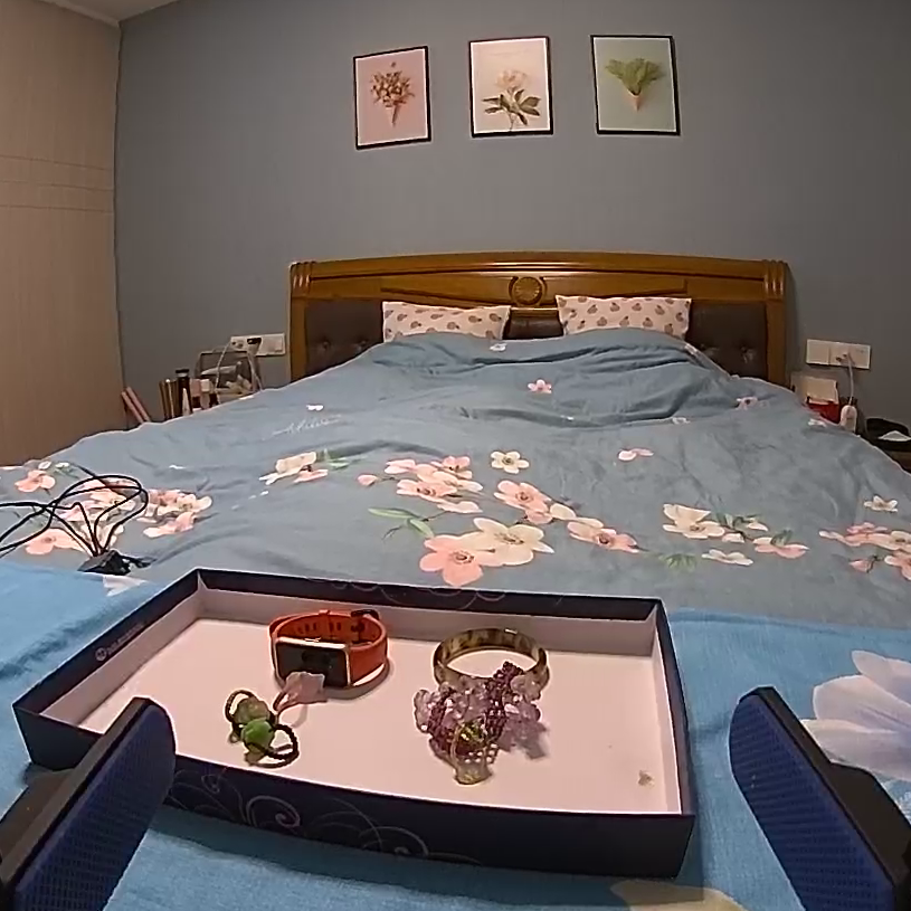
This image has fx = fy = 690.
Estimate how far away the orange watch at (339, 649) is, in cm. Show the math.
Actual size ≈ 6.2 cm
Opposite edges: (272, 649), (387, 649)
Size in the image = 387 − 272 = 115 px
Depth = focal length × actual size ÷ size in the image = 690 × 6.2 ÷ 115 = 37.2 cm
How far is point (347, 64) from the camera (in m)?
2.224
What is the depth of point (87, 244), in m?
2.504
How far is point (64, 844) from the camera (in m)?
0.070
